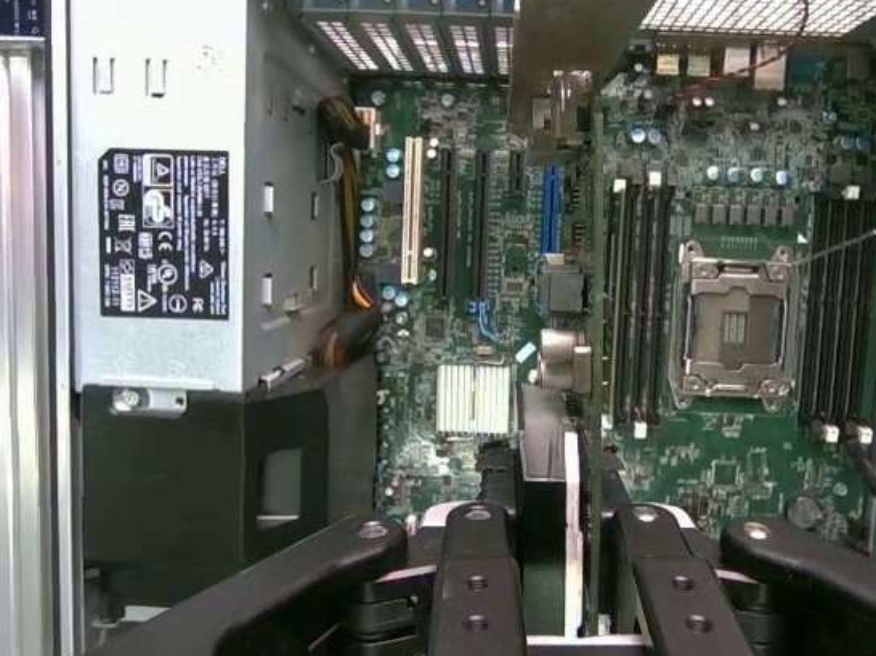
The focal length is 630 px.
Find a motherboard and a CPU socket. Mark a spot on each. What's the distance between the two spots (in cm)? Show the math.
Motherboard: pixel (746, 204), depth ≈ 37.9 cm
CPU socket: pixel (735, 307), depth ≈ 38.2 cm
Offset across the image ≈ 6.2 cm
Depth offset = 38.2 - 37.9 = 0.3 cm
Total distance = √(offset across the image² + depth offset²) = √(6.2² + 0.3²) = 6.2 cm
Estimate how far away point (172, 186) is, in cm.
23.8
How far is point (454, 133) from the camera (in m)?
0.38
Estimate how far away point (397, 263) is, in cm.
38.1
